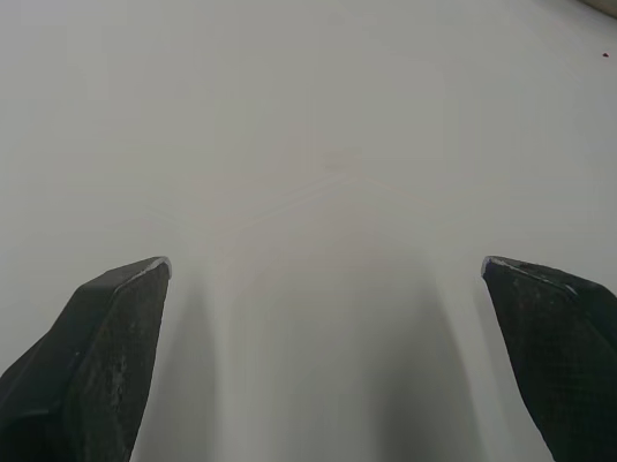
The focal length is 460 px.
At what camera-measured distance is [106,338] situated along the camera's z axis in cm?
6.6

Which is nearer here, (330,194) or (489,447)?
(489,447)

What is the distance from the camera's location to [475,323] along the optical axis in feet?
0.387

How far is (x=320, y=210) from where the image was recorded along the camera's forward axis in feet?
0.432

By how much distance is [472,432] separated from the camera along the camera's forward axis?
106 millimetres

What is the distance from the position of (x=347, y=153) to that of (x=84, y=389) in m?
0.103

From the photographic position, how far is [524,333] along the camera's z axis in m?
0.086

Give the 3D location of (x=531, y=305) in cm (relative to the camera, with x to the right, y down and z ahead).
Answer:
(4.0, 1.4, 8.4)

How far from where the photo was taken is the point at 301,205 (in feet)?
0.434

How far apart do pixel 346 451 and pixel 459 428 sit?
0.089 feet

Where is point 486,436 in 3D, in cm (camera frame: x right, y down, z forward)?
(4.1, 4.7, 10.6)

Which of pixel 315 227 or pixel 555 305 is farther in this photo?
pixel 315 227

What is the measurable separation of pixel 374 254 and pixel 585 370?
0.063 m

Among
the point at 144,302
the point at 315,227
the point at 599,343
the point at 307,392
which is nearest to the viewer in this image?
the point at 599,343

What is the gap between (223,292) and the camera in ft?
0.392

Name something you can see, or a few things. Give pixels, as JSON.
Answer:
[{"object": "pale cream tabletop", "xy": [324, 90]}]

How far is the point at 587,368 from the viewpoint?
69mm

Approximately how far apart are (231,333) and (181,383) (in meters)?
0.017
